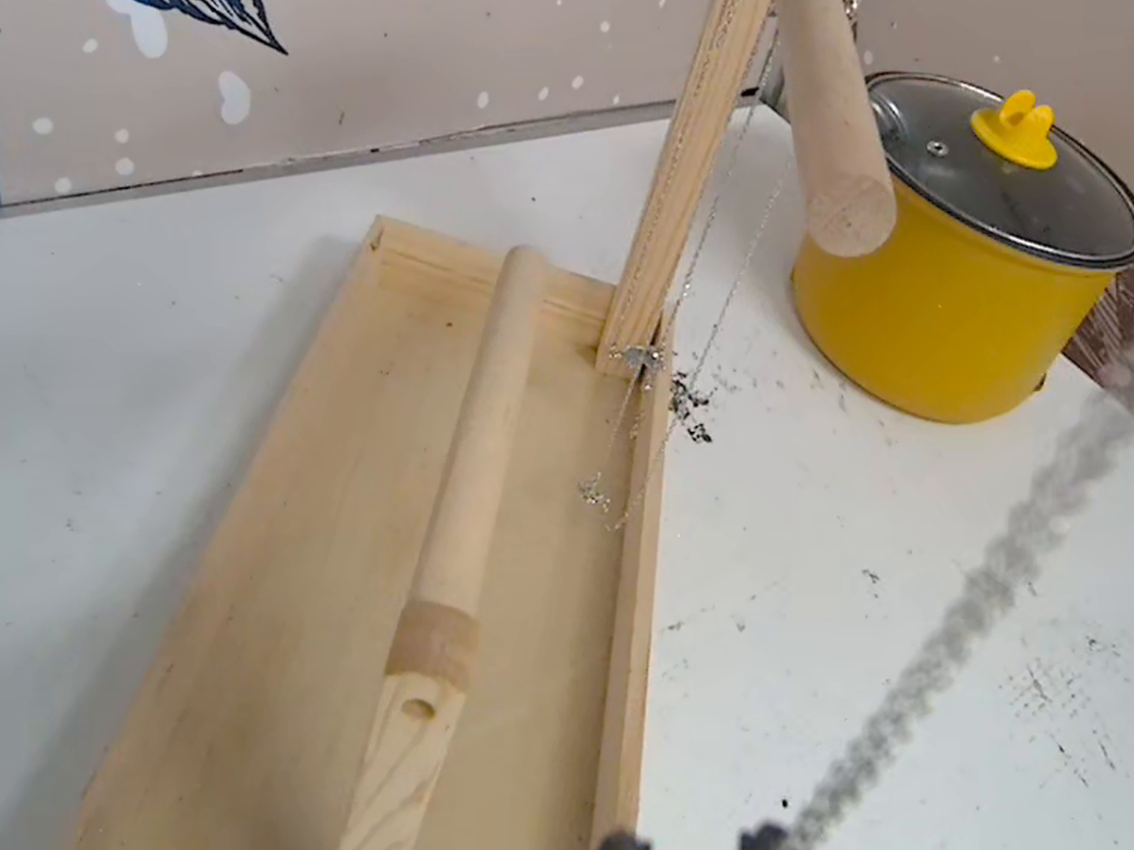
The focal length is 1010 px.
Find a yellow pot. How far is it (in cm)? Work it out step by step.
Position in the image: (941, 315)
Opposite edges: (846, 373), (1048, 110)
Size in the image = √((1048 − 846)² + (373 − 110)²) = 332 px
Actual size ≈ 16.7 cm
Depth = focal length × actual size ÷ size in the image = 1010 × 16.7 ÷ 332 = 50.8 cm
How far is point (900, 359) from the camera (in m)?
0.541
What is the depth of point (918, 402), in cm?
55.5
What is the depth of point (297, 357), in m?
0.452
